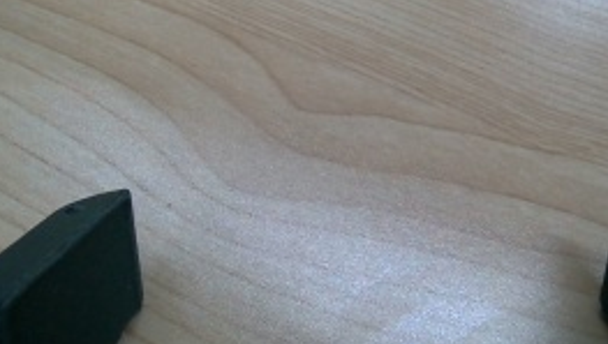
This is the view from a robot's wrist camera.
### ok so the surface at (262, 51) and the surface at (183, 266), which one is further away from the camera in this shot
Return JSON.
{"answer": "surface at (262, 51)"}

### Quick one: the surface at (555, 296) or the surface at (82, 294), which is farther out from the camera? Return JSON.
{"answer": "surface at (555, 296)"}

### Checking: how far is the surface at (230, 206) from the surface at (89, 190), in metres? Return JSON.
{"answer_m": 0.03}

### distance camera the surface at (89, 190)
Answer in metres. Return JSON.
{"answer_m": 0.11}

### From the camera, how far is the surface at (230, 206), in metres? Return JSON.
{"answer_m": 0.11}

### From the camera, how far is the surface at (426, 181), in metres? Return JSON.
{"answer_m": 0.11}

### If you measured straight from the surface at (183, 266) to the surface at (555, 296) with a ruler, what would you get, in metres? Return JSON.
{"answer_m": 0.07}

